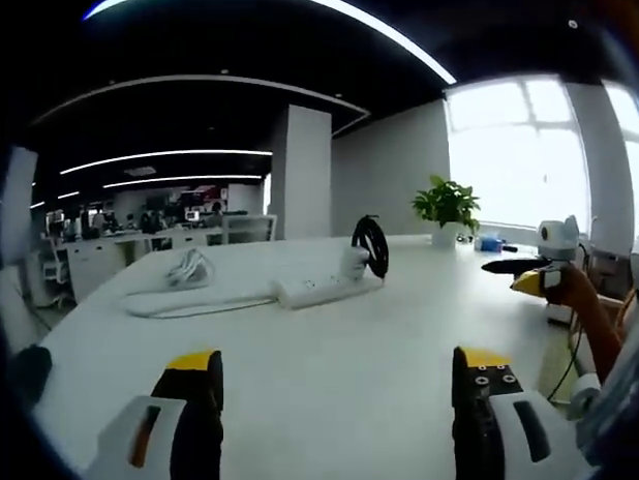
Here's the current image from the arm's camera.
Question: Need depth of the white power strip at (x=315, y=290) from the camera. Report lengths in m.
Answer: 0.311 meters

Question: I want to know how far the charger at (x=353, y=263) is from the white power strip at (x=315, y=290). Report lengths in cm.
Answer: 8.1 centimeters

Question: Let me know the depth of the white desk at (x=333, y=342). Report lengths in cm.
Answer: 21.3 centimeters

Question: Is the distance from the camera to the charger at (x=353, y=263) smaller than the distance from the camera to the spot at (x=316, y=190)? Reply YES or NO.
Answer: YES

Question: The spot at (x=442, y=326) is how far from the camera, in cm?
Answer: 22.9 centimeters

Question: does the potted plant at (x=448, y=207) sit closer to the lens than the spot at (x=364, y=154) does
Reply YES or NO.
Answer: YES

